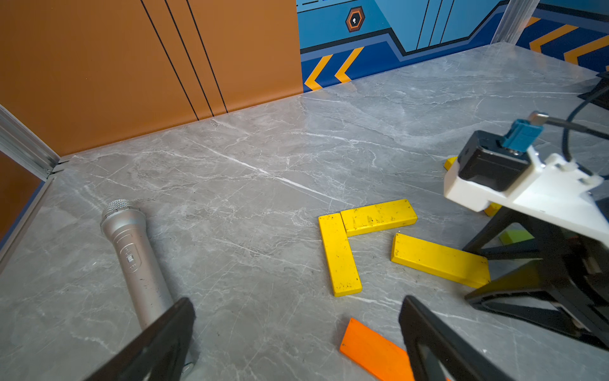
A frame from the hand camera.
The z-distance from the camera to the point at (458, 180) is 6.3 in.
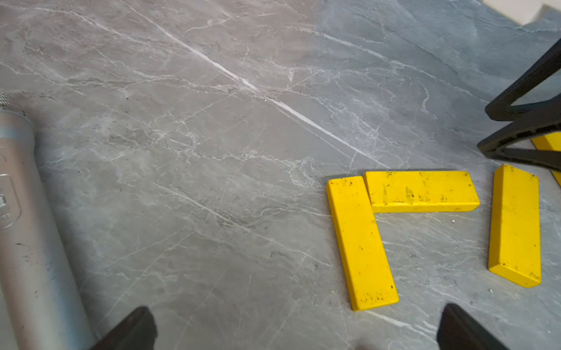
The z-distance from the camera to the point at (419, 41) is 13.8 in.
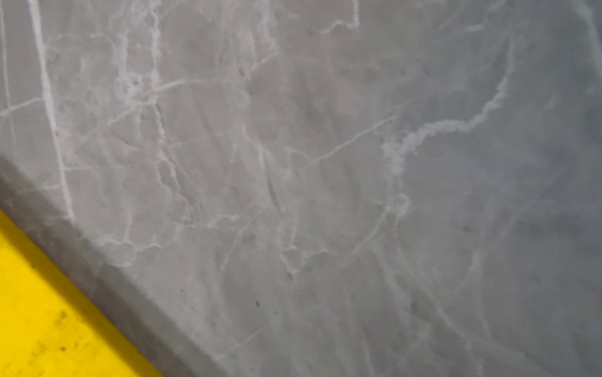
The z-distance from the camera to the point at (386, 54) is 5.0 in.
